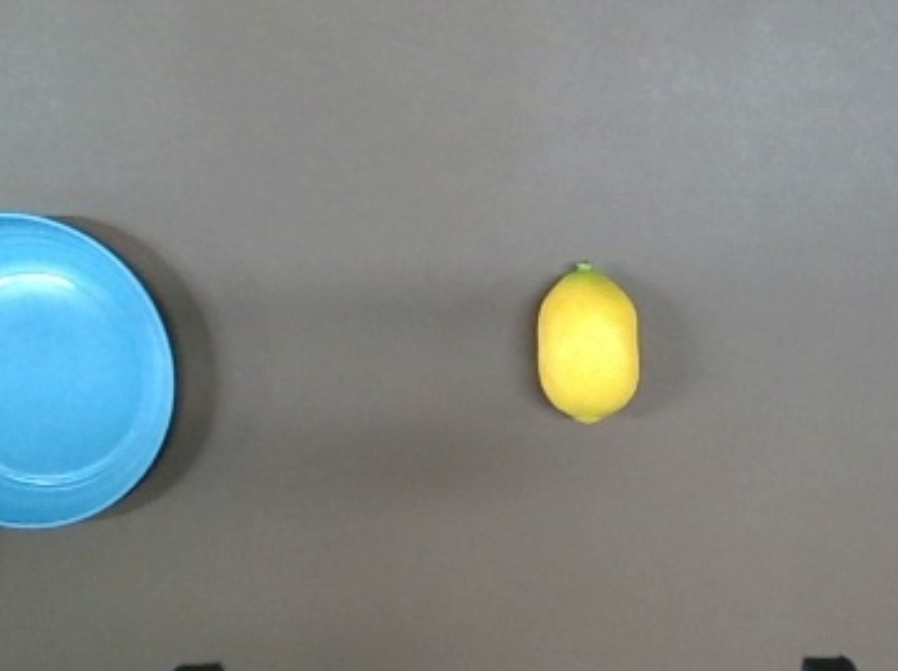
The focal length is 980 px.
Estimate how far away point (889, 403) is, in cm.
60.4
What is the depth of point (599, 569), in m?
0.627
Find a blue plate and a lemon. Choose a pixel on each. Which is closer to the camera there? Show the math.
Blue plate: pixel (13, 343), depth ≈ 61.3 cm
Lemon: pixel (584, 317), depth ≈ 53.9 cm
Compare the depths: 53.9 < 61.3
Closer: lemon
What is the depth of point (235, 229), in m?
0.607
